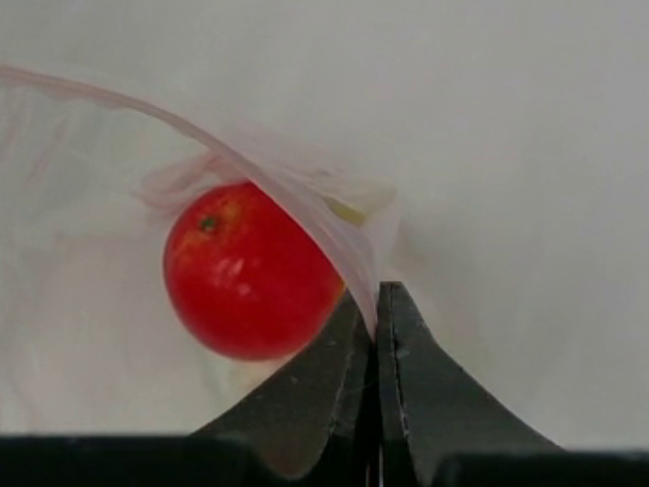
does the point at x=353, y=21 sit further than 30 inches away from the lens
no
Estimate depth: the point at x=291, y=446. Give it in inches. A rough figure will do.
Looks like 3 inches.
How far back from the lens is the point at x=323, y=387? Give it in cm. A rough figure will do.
About 9 centimeters.
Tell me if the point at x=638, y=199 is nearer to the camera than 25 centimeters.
no
